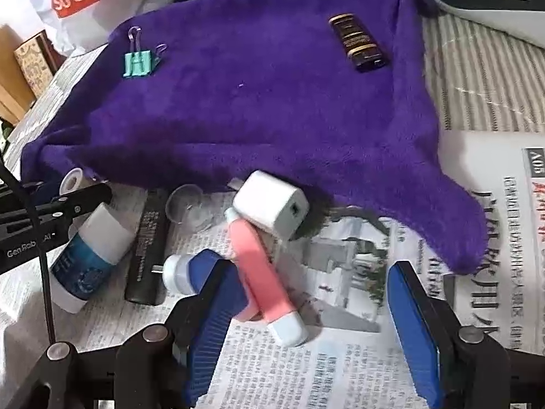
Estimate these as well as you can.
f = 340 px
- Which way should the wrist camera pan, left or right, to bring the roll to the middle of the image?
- left
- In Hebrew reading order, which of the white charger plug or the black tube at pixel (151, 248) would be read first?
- the white charger plug
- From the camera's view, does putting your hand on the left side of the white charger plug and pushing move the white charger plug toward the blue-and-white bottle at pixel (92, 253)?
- no
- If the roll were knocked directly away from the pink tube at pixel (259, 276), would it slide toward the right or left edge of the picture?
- left
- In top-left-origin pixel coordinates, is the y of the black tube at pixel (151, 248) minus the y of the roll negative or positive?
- positive
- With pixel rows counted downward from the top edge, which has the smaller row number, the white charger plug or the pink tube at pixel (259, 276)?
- the white charger plug
